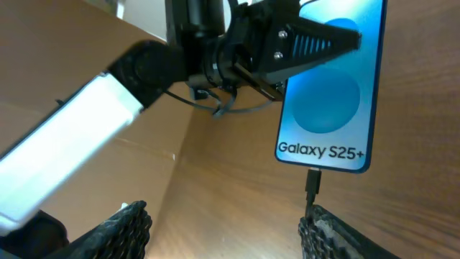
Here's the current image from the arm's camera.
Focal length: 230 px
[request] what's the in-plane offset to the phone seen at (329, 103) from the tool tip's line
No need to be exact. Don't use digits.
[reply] right by eight centimetres; up by one centimetre
